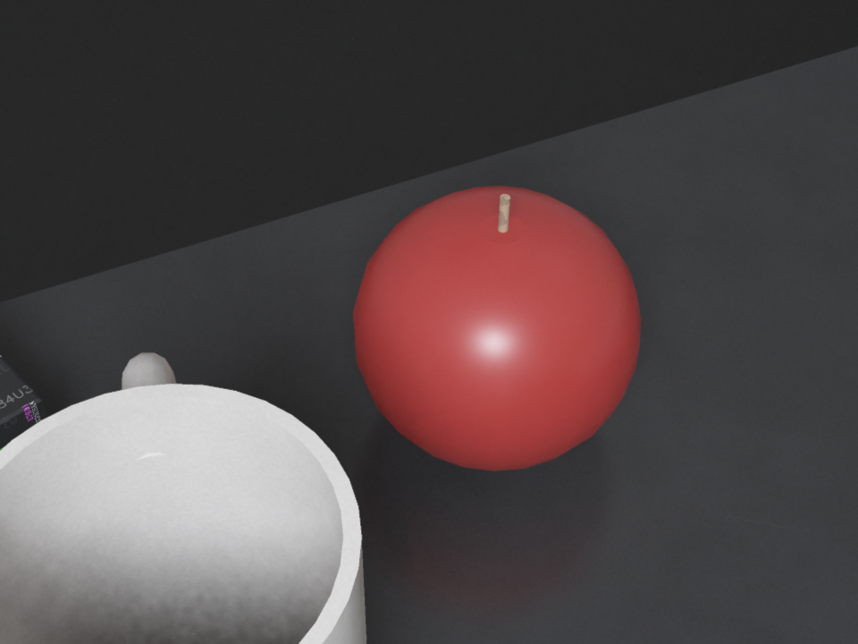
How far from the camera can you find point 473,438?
0.32m

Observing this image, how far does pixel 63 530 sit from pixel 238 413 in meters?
0.04

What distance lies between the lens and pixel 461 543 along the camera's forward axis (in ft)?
1.10

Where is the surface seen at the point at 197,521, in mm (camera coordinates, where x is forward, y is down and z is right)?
(262, 40, -47)

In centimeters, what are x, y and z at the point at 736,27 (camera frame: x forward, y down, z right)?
(180.2, -41.1, 43.0)

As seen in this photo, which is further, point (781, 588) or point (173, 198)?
point (173, 198)

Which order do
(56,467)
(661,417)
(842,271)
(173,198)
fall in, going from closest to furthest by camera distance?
1. (56,467)
2. (661,417)
3. (842,271)
4. (173,198)

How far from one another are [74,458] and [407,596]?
0.12m

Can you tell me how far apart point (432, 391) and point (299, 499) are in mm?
76

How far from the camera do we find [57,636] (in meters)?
0.26

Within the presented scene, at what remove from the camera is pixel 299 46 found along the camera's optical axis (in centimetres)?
175.9

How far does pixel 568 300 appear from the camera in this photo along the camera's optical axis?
1.014 feet

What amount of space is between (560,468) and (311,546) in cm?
11.9

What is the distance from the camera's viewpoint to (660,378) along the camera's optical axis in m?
0.38

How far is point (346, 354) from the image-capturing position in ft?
1.25

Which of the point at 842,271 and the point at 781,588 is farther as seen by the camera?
the point at 842,271

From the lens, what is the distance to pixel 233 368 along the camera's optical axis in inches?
14.88
